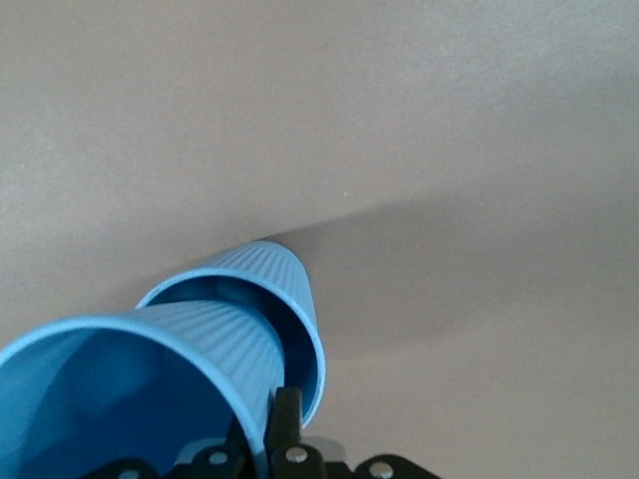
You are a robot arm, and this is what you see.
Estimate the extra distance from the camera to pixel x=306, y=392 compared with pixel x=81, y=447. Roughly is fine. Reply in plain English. The distance from the camera to pixel x=306, y=392 minus the distance to pixel x=81, y=447 comes out to 8 centimetres.
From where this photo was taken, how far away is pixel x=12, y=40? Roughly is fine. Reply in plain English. Along the camera's viewing axis, pixel x=12, y=40 is 28 centimetres out.
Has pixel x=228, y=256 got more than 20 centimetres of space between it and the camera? yes
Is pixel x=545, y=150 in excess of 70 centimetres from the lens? no
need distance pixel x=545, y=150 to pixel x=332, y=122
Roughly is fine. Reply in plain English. A string stretched from pixel x=545, y=150 to pixel x=332, y=122 would measure 12 centimetres.
